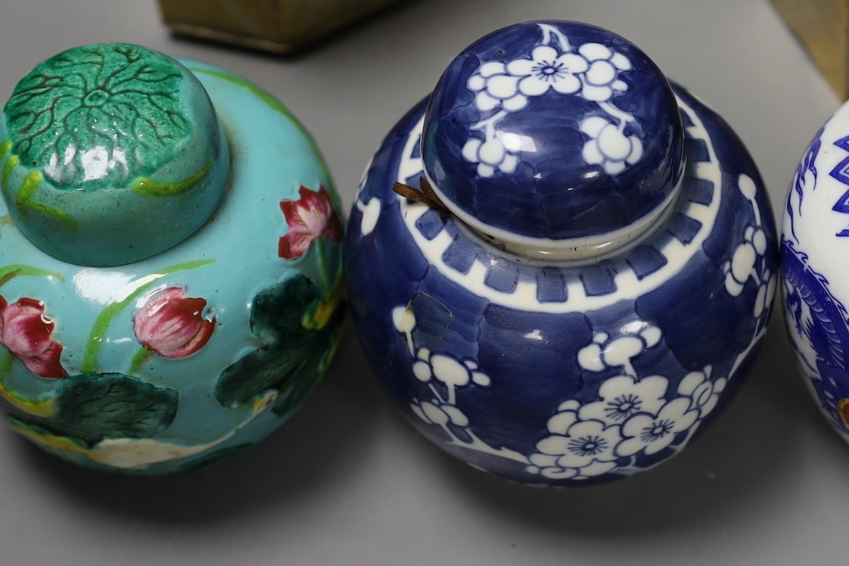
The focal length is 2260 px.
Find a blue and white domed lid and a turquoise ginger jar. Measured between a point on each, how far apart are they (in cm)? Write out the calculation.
Blue and white domed lid: pixel (553, 133), depth: about 64.2 cm
Turquoise ginger jar: pixel (139, 261), depth: about 68.4 cm
Difference in the image plane: about 13.1 cm
Depth difference = 68.4 - 64.2 = 4.2 cm
Straight-line distance = sqrt(difference in the image plane^2 + depth difference^2) = sqrt(13.1^2 + 4.2^2) = 13.8 cm
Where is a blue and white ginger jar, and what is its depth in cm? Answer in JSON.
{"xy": [561, 257], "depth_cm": 66.5}
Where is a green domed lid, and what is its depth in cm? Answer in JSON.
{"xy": [110, 154], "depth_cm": 66.7}
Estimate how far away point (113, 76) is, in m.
0.68
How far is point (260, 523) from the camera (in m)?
0.75
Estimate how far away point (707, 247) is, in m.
0.68
